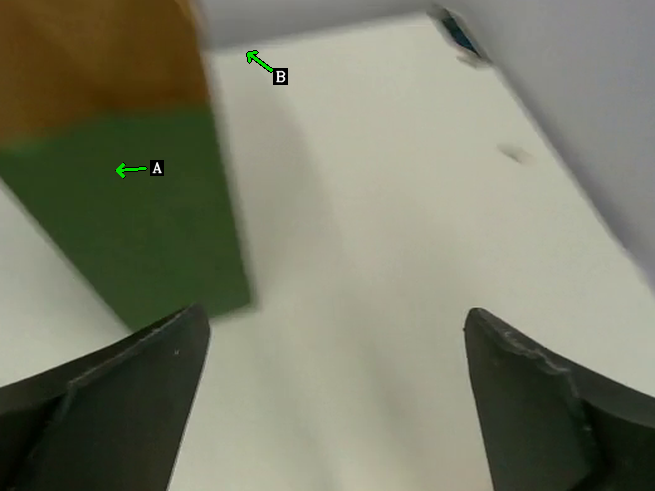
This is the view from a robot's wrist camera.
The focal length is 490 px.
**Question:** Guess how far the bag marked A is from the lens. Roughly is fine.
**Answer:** It's about 28cm away.

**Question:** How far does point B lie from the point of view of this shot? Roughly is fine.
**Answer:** It's roughly 64cm from the lens.

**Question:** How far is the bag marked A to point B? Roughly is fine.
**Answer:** That's roughly 42cm.

